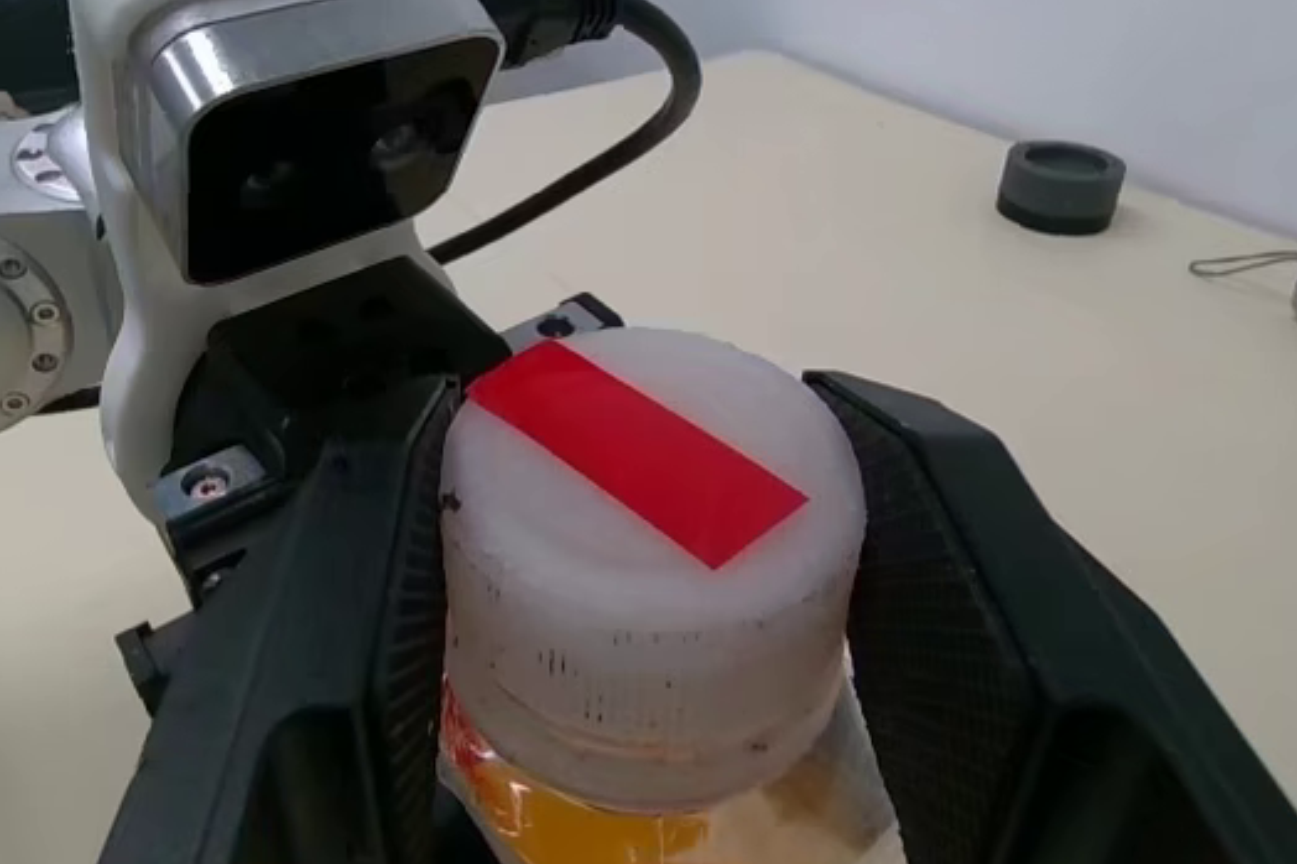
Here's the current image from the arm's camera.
1. check: width of the white cap < 80 mm? Return a boolean.
true
2. Please tell me the depth of the white cap as seen from the camera.
approx. 77 mm
